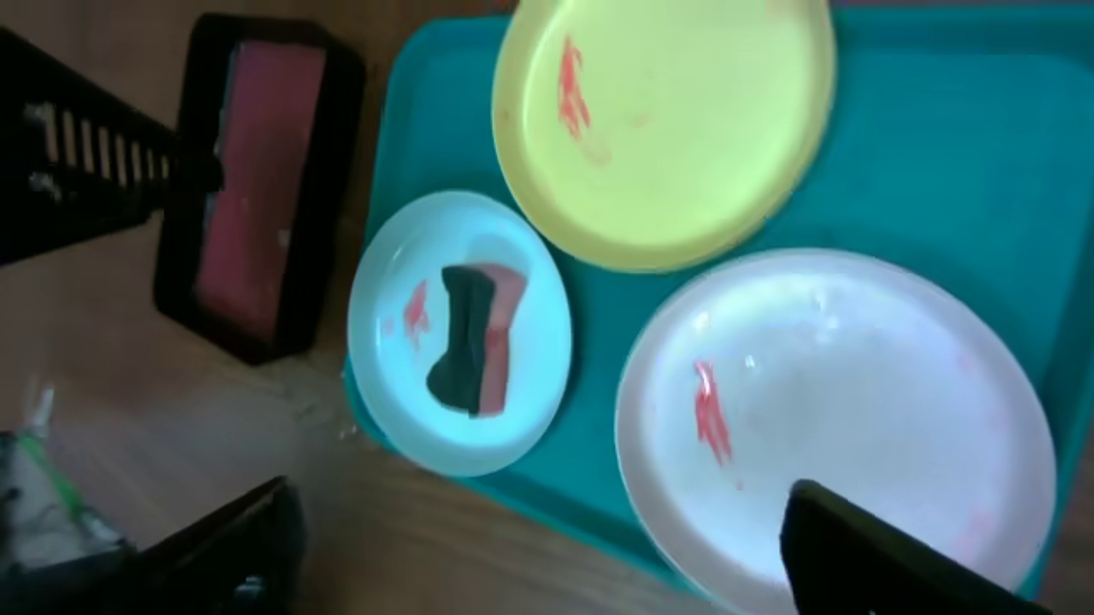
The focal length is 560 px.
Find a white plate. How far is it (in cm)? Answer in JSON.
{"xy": [879, 400], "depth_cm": 25.9}
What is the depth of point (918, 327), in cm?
24.6
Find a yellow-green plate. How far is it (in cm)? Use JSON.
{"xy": [662, 94], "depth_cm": 30.5}
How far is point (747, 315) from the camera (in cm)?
28.2
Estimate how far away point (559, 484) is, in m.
0.348
